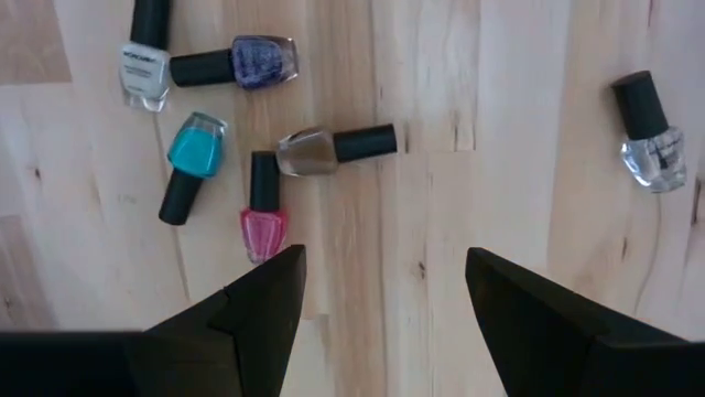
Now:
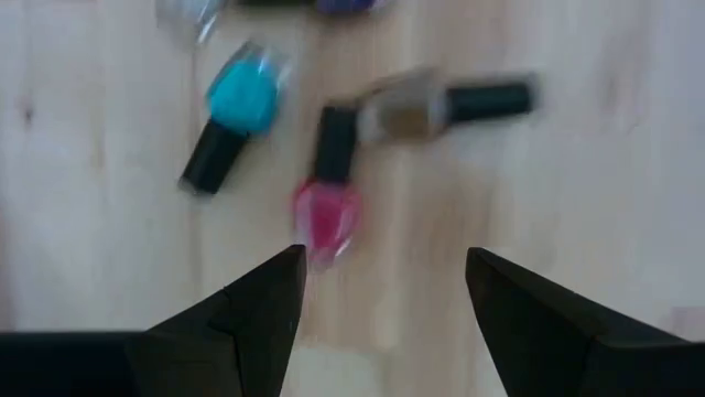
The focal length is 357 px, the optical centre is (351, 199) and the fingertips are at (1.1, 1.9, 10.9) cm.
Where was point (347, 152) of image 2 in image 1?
[274, 185]
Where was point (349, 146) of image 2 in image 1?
[274, 181]
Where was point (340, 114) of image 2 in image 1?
[264, 157]
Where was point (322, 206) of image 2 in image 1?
[260, 226]
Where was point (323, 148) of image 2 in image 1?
[256, 184]
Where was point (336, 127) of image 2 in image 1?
[262, 167]
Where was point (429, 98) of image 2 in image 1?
[324, 144]
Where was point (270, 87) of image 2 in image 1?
[214, 143]
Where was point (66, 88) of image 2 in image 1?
[63, 152]
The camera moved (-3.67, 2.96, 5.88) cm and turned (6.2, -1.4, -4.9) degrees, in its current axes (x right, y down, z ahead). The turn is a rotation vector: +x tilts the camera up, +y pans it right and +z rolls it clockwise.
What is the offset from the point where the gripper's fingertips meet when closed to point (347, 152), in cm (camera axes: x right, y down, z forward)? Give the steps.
Same point in image 1: (274, 185)
Lens distortion: small
Without the rotation = (274, 185) rotated by (-6.2, 1.4, 4.9) degrees = (283, 217)
Disparity in y = 217 - 152 = 65 px
Pixels from centre = 217 - 199 = 18 px
Depth = (focal length * move down - pixels from centre * move ahead) / disparity = (357 * 2.96 - 18 * 5.88) / 65 = (1056.72 - 105.84) / 65 = 950.88 / 65 = 14.6 cm
Right of the camera = (x - centre x) * depth / focal length = (347 - 351) * 14.6 / 357 = -0.2 cm
Down from the camera = (y - centre y) * depth / focal length = (152 - 199) * 14.6 / 357 = -1.9 cm
From the fingertips = (right, down, depth) - fingertips = (-0.2, -1.9, 14.6) - (1.1, 1.9, 10.9) = (-1.3, -3.8, 3.7) cm
Between the fingers? no
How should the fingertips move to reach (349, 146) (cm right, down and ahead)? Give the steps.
Same point in image 1: (274, 181)
Lens distortion: small
Without the rotation = (274, 181) rotated by (-6.2, 1.4, 4.9) degrees = (283, 214)
Disparity in y = 214 - 146 = 68 px
Pixels from centre = 214 - 199 = 15 px
Depth = (focal length * move down - pixels from centre * move ahead) / disparity = (357 * 2.96 - 15 * 5.88) / 68 = (1056.72 - 88.2) / 68 = 968.52 / 68 = 14.2 cm
Right of the camera = (x - centre x) * depth / focal length = (349 - 351) * 14.2 / 357 = -0.1 cm
Down from the camera = (y - centre y) * depth / focal length = (146 - 199) * 14.2 / 357 = -2.1 cm
From the fingertips = (right, down, depth) - fingertips = (-0.1, -2.1, 14.2) - (1.1, 1.9, 10.9) = (-1.2, -4.0, 3.3) cm
Between the fingers? no
